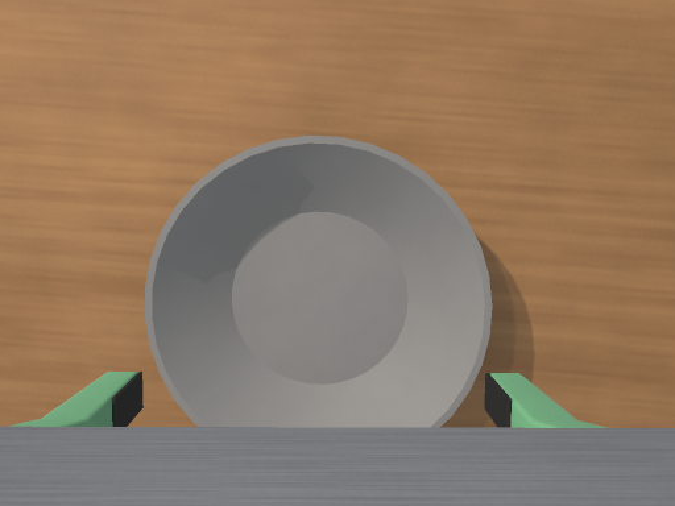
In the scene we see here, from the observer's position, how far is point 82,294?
0.737ft

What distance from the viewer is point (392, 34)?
20.4cm

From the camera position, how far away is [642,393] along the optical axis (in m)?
0.226

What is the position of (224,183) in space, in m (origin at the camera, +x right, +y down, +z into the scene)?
(-0.046, -0.028, 0.194)

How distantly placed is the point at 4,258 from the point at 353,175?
16.7 centimetres

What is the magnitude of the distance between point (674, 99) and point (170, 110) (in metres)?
0.219

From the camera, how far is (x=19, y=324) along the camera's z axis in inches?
8.96

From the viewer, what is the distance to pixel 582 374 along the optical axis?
0.225 meters

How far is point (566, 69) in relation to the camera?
20.4cm

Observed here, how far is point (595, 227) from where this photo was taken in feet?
0.703

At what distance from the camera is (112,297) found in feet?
0.736

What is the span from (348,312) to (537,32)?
5.77 inches

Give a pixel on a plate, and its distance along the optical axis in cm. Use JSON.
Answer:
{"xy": [318, 291], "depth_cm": 21.8}

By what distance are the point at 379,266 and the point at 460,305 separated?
38mm

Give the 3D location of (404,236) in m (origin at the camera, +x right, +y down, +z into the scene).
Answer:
(0.029, -0.007, 0.209)
